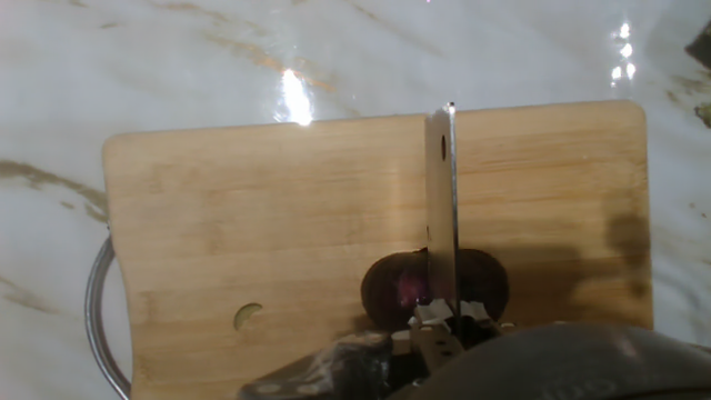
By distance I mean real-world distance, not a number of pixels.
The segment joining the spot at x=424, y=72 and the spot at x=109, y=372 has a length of 28.6 cm.
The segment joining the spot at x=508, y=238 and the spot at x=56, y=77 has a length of 30.6 cm.
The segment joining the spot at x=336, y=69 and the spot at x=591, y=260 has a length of 20.4 cm.
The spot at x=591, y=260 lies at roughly 31.9 cm from the camera.
